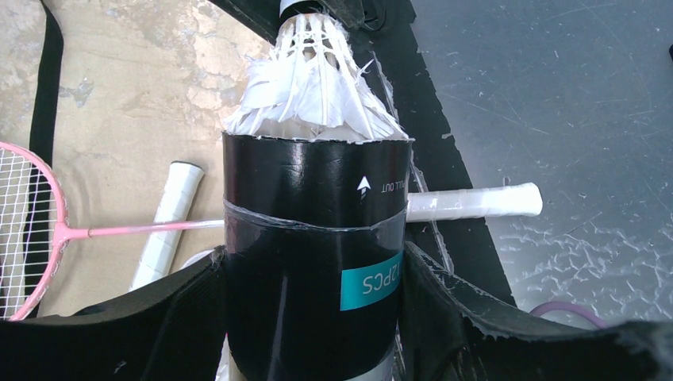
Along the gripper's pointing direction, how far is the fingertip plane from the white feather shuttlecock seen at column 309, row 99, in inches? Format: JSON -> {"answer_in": 0.3}
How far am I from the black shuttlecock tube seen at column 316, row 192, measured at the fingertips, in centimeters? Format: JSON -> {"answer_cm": 6.1}
